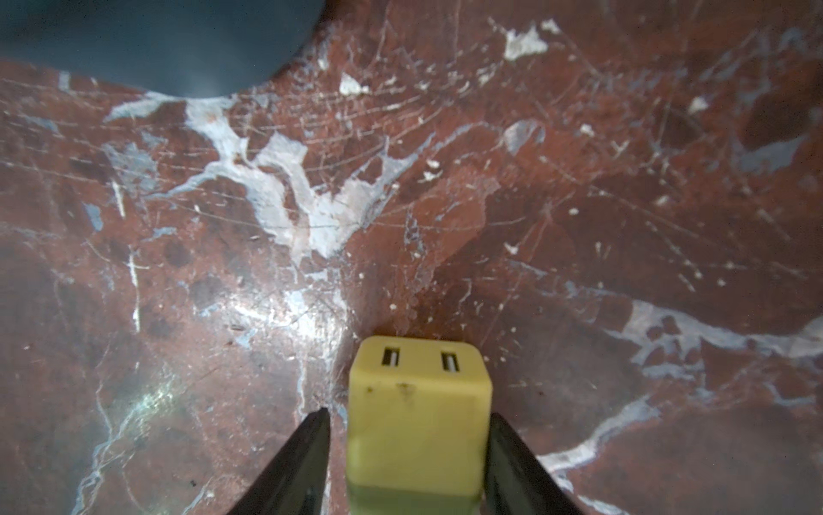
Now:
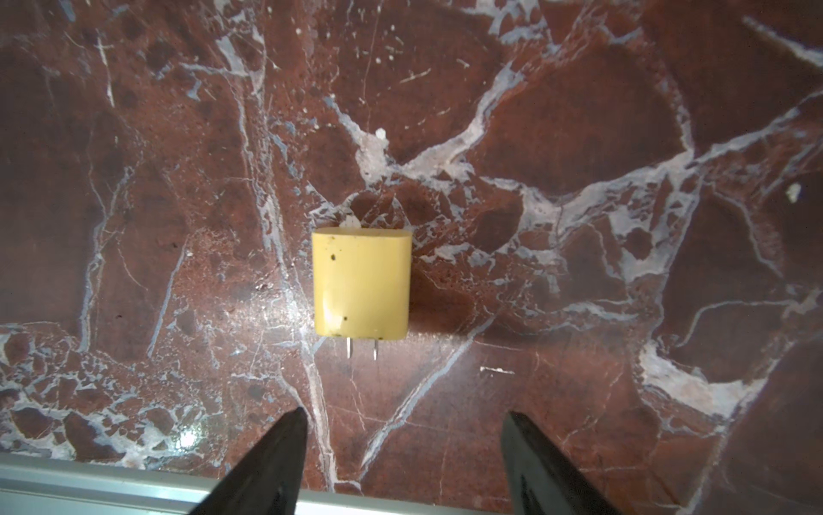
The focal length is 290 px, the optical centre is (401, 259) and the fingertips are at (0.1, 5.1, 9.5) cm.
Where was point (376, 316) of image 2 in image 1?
out of view
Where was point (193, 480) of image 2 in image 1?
out of view
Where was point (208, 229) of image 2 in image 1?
[238, 476]
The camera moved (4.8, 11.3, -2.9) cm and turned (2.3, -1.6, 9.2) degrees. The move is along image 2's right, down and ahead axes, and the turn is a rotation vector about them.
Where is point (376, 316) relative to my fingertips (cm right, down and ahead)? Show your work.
Match in image 1: out of view, so can't triangulate
Depth ≈ 12.3 cm
Right of the camera = (x − centre x) × depth ÷ focal length = (376 − 401) × 12.3 ÷ 290 = -1.1 cm
Down from the camera = (y − centre y) × depth ÷ focal length = (316 − 259) × 12.3 ÷ 290 = 2.4 cm
Offset = (right, down, depth) − fingertips = (-1.1, 2.4, 12.3) − (0.1, 5.1, 9.5) = (-1.2, -2.7, 2.8) cm
Between the fingers? no
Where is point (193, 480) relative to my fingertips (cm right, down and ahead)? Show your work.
Match in image 1: out of view, so can't triangulate
Depth ≈ 17.8 cm
Right of the camera ≈ -12.8 cm
Down from the camera ≈ 12.7 cm
Offset = (right, down, depth) − fingertips = (-12.8, 12.7, 17.8) − (0.1, 5.1, 9.5) = (-12.9, 7.6, 8.3) cm
Between the fingers? no
